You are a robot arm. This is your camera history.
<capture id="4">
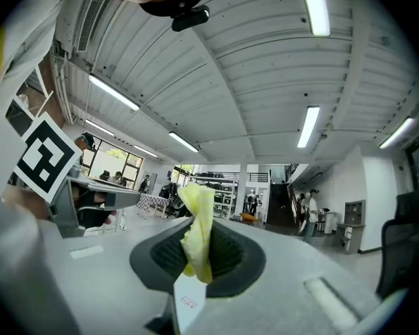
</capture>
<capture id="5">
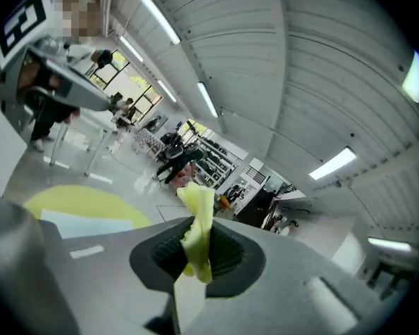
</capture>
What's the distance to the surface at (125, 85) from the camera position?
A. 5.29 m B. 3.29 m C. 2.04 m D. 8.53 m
B
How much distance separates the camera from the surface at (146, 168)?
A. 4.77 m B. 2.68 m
B
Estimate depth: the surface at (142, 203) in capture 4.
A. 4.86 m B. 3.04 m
B
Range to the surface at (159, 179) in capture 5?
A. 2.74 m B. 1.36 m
A
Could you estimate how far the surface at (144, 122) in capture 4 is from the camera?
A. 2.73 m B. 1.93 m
A
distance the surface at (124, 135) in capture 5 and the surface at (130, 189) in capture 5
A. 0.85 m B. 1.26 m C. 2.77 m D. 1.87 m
C
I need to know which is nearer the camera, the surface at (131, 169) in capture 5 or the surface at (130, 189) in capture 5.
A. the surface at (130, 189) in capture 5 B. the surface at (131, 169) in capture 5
A
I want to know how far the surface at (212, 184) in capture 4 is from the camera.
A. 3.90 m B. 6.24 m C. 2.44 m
A
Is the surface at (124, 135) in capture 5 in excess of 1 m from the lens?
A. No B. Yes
B
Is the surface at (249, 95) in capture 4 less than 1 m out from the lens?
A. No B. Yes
A
